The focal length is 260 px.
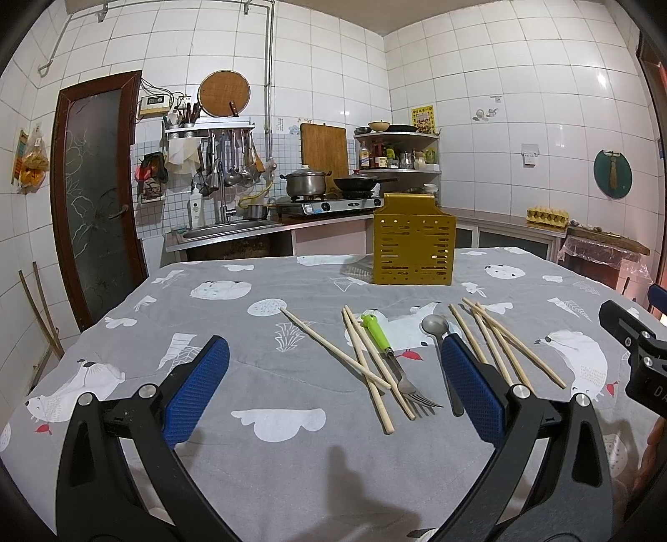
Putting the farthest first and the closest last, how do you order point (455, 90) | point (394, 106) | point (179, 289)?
point (394, 106), point (455, 90), point (179, 289)

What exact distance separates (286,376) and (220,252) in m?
1.043

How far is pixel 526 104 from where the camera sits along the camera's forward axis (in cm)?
121.8

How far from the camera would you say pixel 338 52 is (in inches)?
68.60

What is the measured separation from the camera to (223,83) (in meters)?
1.293

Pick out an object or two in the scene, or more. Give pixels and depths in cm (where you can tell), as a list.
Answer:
- yellow slotted utensil holder [412,250]: 44.8 cm
- brown door [96,200]
- green handle [376,331]: 30.6 cm
- metal spoon [436,329]: 30.0 cm

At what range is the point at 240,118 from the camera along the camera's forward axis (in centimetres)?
143.1

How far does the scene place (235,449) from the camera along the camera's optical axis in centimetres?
14.9

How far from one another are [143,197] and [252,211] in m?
0.712

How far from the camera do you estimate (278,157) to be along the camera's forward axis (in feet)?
5.591

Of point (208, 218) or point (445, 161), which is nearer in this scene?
point (208, 218)

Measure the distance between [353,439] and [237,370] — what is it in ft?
0.467

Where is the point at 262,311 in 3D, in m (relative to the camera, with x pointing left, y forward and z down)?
(0.108, 0.378, 0.069)

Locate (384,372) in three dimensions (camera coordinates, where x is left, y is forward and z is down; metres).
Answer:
(-0.050, 0.235, 0.105)

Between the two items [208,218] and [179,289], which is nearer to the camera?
[179,289]

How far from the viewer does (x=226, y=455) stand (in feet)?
0.466

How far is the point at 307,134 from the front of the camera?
177.3 cm

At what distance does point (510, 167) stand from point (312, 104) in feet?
5.302
